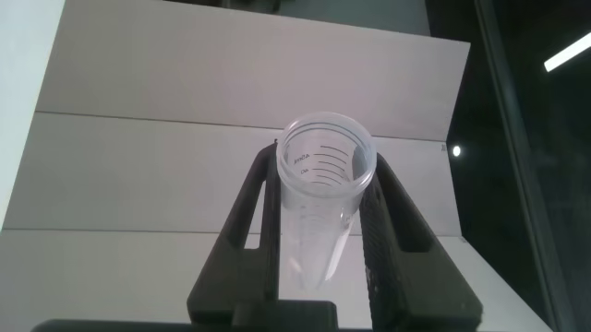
Input: Any idea how far the tube at 322,199 is from the spot at 174,172?
A: 72.3 inches
B: 39.5 inches
Output: B
Input: Any idea how far the spot at 500,41 is from the spot at 102,26?
A: 216.4 inches
B: 536.7 inches
C: 137.4 inches
D: 340.8 inches
Output: C
Input: Any idea how far the spot at 498,149 is from the spot at 90,116?
A: 124.8 inches
B: 80.4 inches
C: 194.0 inches
D: 301.4 inches
Output: A
Input: Any idea how far the spot at 560,105 is from the spot at 227,133?
A: 42.4 inches
B: 71.0 inches
C: 198.5 inches
D: 118.7 inches
Output: D
Input: What's the extra depth of the spot at 227,133 beyond the tube at 322,199?
A: 39.3 inches
B: 14.5 inches
C: 23.9 inches
D: 8.8 inches
Output: A
Input: delta depth the spot at 560,105 vs the spot at 90,116?
A: 20.4 inches
B: 108.2 inches
C: 62.0 inches
D: 35.6 inches
Output: C
Input: Of the spot at 174,172 and the spot at 500,41, which is a longer way from the camera?
A: the spot at 174,172
B: the spot at 500,41
Output: B
